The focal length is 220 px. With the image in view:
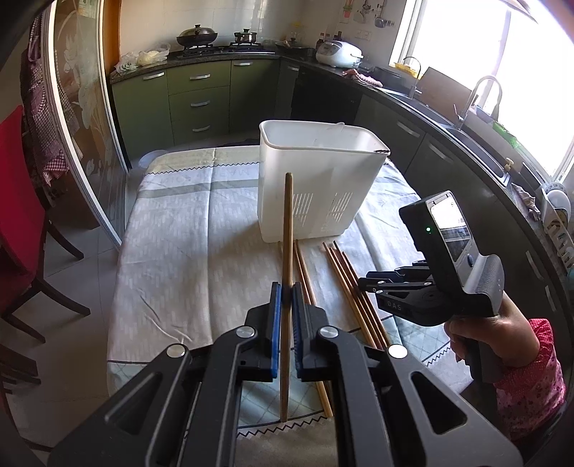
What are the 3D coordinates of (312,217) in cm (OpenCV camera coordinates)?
(3.5, -2.3, 28.6)

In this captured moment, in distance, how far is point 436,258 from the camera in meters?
0.15

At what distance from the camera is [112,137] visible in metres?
1.03

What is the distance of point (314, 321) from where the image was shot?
8.7 centimetres

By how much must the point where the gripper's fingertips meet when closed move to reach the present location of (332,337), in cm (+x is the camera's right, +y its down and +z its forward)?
(1.7, 0.3, -5.6)

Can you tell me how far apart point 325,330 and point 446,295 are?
13.6 centimetres

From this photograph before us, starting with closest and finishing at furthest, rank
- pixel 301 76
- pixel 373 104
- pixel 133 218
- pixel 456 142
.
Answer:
pixel 133 218 → pixel 456 142 → pixel 373 104 → pixel 301 76

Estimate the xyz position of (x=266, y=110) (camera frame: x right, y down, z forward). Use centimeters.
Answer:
(-15.8, -107.0, 167.0)

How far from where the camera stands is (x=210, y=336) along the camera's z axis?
0.734 ft

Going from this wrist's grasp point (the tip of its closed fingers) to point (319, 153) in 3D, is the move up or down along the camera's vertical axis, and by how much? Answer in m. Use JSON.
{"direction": "up", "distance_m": 0.113}

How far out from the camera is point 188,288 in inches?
10.03

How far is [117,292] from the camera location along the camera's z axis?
22.9cm

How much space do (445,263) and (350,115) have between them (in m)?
1.15

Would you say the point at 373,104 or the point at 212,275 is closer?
the point at 212,275

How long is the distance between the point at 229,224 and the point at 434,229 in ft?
0.89

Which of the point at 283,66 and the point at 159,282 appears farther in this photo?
the point at 283,66

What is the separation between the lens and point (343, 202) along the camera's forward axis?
27.3 cm

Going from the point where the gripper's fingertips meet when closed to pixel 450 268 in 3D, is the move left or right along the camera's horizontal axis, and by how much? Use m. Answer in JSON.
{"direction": "right", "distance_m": 0.129}

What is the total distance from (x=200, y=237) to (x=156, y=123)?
1.51 metres

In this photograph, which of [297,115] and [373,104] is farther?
[297,115]

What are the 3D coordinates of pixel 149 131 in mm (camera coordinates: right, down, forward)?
(-1013, -772, 1284)

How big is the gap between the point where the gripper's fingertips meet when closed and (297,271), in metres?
0.16

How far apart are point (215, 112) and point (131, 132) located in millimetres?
674

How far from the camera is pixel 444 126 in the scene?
750 millimetres

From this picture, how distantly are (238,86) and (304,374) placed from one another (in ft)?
5.90

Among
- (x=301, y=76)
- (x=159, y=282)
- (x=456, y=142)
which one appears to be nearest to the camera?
(x=159, y=282)

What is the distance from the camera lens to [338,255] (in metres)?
0.32
